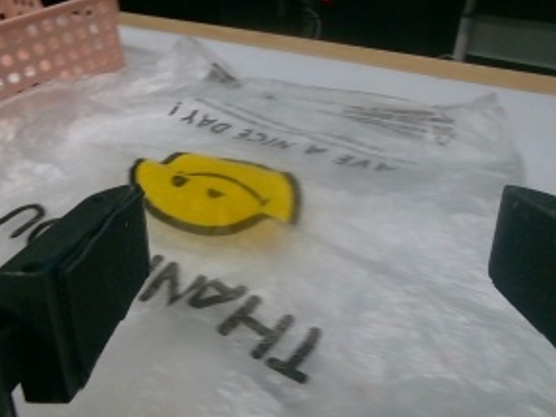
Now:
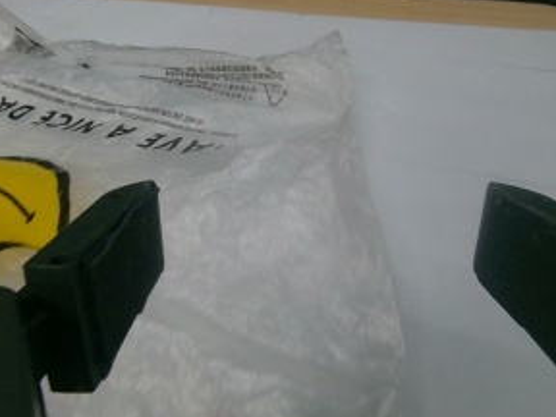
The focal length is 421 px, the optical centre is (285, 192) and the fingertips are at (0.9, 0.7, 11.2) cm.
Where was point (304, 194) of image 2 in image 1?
[476, 212]
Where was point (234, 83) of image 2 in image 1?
[407, 124]
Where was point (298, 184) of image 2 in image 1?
[470, 204]
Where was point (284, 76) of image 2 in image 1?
[456, 122]
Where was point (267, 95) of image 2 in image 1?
[435, 136]
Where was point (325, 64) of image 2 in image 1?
[487, 117]
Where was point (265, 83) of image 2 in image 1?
[438, 127]
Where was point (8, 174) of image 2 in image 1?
[238, 170]
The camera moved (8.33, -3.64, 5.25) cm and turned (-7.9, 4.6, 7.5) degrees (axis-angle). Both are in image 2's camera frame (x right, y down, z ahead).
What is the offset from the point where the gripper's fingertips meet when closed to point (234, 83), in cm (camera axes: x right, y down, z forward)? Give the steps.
Same point in image 1: (407, 124)
Lens distortion: small
Corrected for the turn = (407, 124) rotated by (7.9, -4.6, -7.5) degrees = (361, 51)
Shift in x = 361 - 234 = 127 px
Pixels from centre = 361 - 285 = 76 px
Depth = (focal length · move right - pixels from centre · move ahead) / shift = (421 · 8.33 - 76 · 5.25) / 127 = (3506.93 - 399) / 127 = 3107.93 / 127 = 24.5 cm
Right of the camera = (x - centre x) · depth / focal length = (234 - 285) · 24.5 / 421 = -3.0 cm
Down from the camera = (y - centre y) · depth / focal length = (83 - 192) · 24.5 / 421 = -6.3 cm
Offset = (right, down, depth) - fingertips = (-3.0, -6.3, 24.5) - (0.9, 0.7, 11.2) = (-3.9, -7.0, 13.3) cm
Would closing now pinch that exact spot? no
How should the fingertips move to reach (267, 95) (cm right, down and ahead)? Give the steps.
Same point in image 1: (435, 136)
Lens distortion: small
Corrected for the turn = (435, 136) rotated by (7.9, -4.6, -7.5) degrees = (390, 60)
Shift in x = 390 - 267 = 123 px
Pixels from centre = 390 - 285 = 105 px
Depth = (focal length · move right - pixels from centre · move ahead) / shift = (421 · 8.33 - 105 · 5.25) / 123 = (3506.93 - 551.25) / 123 = 2955.68 / 123 = 24.0 cm
Right of the camera = (x - centre x) · depth / focal length = (267 - 285) · 24.0 / 421 = -1.0 cm
Down from the camera = (y - centre y) · depth / focal length = (95 - 192) · 24.0 / 421 = -5.5 cm
Offset = (right, down, depth) - fingertips = (-1.0, -5.5, 24.0) - (0.9, 0.7, 11.2) = (-1.9, -6.2, 12.8) cm
Would closing now pinch that exact spot? no
